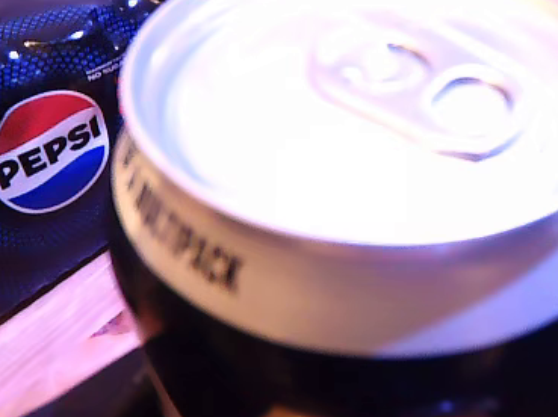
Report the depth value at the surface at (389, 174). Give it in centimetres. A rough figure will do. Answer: 6cm.
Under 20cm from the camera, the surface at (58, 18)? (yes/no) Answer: No.
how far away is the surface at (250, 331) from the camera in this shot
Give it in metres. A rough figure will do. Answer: 0.06m.
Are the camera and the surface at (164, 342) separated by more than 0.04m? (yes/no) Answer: Yes.
